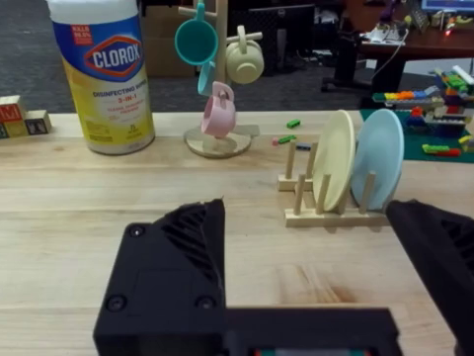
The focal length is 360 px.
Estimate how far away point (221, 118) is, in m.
0.484
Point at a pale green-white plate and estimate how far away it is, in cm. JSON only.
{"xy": [335, 161], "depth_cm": 39.8}
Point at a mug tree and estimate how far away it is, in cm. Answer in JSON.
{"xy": [222, 51], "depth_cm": 48.8}
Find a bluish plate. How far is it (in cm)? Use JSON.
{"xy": [376, 157], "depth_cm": 40.2}
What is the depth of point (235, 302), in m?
0.338
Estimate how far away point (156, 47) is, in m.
2.973
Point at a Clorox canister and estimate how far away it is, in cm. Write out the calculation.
Position in the image: (105, 73)
Endpoints: (67, 79), (145, 69)
Span in pixels = √((145 - 67)² + (79 - 69)²) = 79 px
Real span ≈ 10.3 cm
Depth = focal length · real span / span in pixels = 360 · 10.3 / 79 = 46.9 cm
